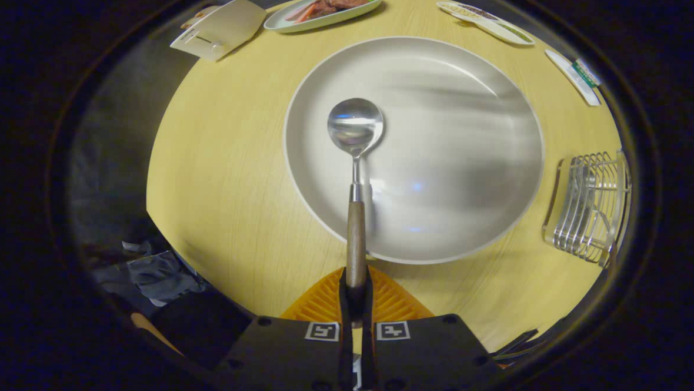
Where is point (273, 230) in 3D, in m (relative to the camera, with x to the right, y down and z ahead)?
(-0.081, 0.044, 0.200)

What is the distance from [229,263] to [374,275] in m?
0.226

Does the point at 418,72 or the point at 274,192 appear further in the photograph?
the point at 274,192

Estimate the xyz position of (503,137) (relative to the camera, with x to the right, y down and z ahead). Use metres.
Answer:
(0.136, -0.060, 0.120)

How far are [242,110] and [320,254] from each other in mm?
238

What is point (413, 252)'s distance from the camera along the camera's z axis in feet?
0.422

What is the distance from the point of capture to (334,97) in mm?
162

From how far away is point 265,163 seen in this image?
0.202 meters

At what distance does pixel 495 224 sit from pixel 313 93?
7.87 inches

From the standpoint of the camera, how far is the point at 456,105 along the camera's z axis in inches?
5.30

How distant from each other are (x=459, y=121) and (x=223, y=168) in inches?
11.22

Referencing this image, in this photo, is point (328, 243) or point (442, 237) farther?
point (328, 243)

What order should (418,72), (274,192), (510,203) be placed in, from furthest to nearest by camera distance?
(274,192) > (418,72) > (510,203)

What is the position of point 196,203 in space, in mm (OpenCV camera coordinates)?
(-256, 14, 254)

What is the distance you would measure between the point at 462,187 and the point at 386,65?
6.06 inches

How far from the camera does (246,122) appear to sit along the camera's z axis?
21.2cm

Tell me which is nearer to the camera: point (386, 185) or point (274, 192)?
point (386, 185)

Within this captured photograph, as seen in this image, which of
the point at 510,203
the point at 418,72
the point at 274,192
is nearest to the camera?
the point at 510,203

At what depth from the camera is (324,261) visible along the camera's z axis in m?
0.184

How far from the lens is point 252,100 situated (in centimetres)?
21.0

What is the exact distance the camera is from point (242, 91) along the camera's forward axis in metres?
0.218

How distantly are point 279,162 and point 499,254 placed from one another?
9.85 inches

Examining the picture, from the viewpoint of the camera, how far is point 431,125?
144 mm
